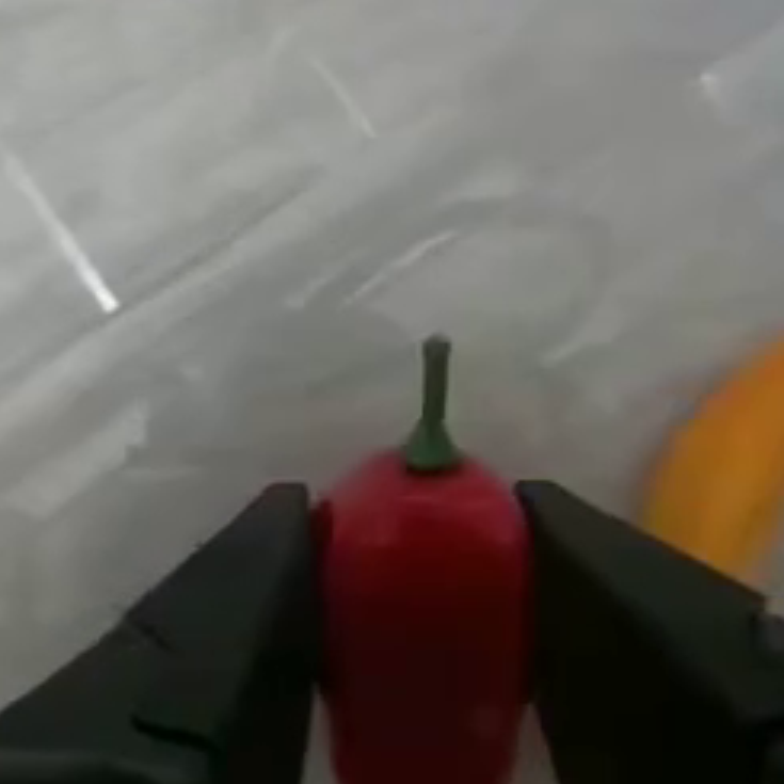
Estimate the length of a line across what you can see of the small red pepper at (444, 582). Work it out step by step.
Real span ≈ 1.9 cm
Edges: (320, 587), (528, 579)
Apparent span = √((528 - 320)² + (587 - 579)²) = 208 px
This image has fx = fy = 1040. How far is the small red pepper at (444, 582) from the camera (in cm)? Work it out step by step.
Depth = focal length · real span / apparent span = 1040 · 1.9 / 208 = 9.5 cm
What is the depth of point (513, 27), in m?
0.12
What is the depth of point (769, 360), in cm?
11.0
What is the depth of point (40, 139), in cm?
11.4
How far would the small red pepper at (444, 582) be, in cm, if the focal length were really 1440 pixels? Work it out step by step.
Depth = focal length · real span / apparent span = 1440 · 1.9 / 208 = 13.2 cm
